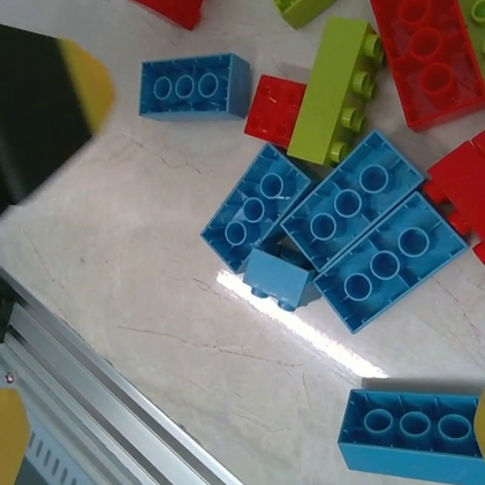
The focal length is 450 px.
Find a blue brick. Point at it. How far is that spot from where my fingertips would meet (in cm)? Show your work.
Where the fingertips would meet: at (249, 409), depth ≈ 9.3 cm
Blue brick: at (374, 179), depth ≈ 20.3 cm
Forward = object depth - fingertip depth = 20.3 - 9.3 = 11.0 cm
Right of the fingertips ≈ 5.8 cm
Down from the fingertips ≈ -6.2 cm
Distance = √(forward² + right² + down²) = √(11.0² + 5.8² + (-6.2)²) = 13.9 cm
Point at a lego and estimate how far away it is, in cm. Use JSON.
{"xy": [440, 86], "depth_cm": 19.3}
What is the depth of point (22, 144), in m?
0.150
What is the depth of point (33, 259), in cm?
36.2
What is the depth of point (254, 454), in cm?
26.5
